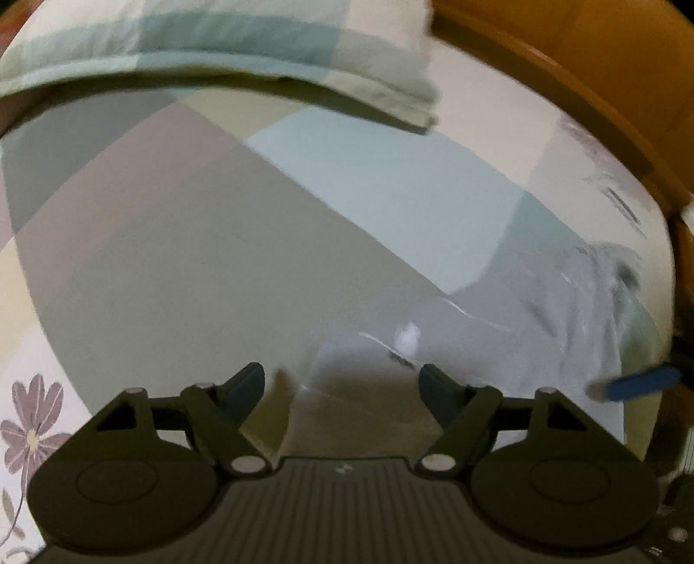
the point at (207, 117)–the checked pillow at (226, 47) distance (mm) = 86
the point at (463, 107)–the point at (413, 180) distance (mm) = 171
the point at (615, 299)–the point at (615, 333) distance (mm) = 40
the point at (507, 317)–the point at (289, 326) distance (mm) = 159
the checked pillow at (226, 47) camera range (mm) = 246
depth order the point at (615, 299) vs the point at (289, 326) - farther = point at (615, 299)
farthest of the point at (463, 107) and the point at (507, 317) = point at (463, 107)
